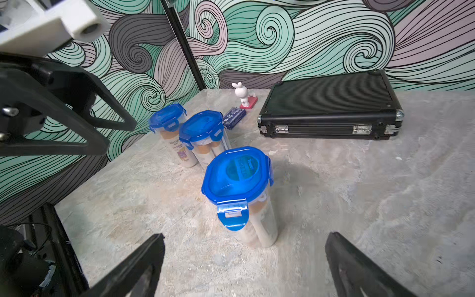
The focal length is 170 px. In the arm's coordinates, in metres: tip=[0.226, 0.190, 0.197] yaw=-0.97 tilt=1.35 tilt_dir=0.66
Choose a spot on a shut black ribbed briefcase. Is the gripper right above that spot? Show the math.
Shut black ribbed briefcase: pixel (331, 102)
Going straight down, the gripper lands: below the image
Offset right in the image ≈ 0.180 m
Offset up in the image ≈ 0.325 m
Image right, in the arm's axes = (cos(yaw), sin(yaw)) = (cos(-0.97), sin(-0.97)) = (0.565, -0.825)
Image up, in the arm's axes = (-sin(yaw), cos(yaw)) = (0.825, 0.565)
Move = offset right × image right + offset up × image up = 0.180 × (0.565, -0.825) + 0.325 × (0.825, 0.565) = (0.370, 0.035) m
Target = tip + move = (0.226, 0.190) + (0.370, 0.035) = (0.596, 0.225) m
Length of the move = √(0.370² + 0.035²) = 0.372 m
Lined up (within 0.02 m)? 0.372 ≥ 0.02, so no
